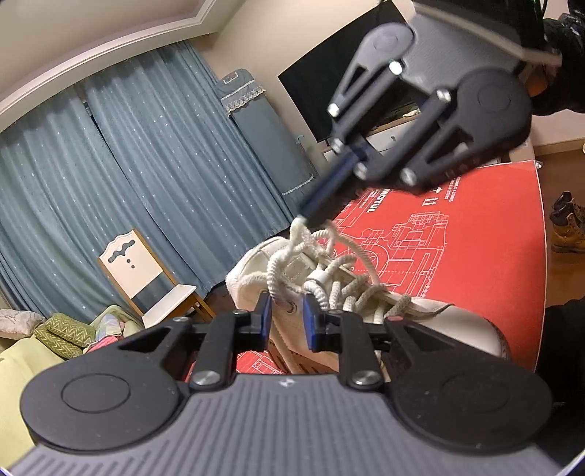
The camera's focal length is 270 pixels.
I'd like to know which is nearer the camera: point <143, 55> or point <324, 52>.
Point <324, 52>
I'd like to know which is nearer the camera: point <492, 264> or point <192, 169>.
Point <492, 264>
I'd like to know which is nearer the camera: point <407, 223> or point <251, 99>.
Point <407, 223>
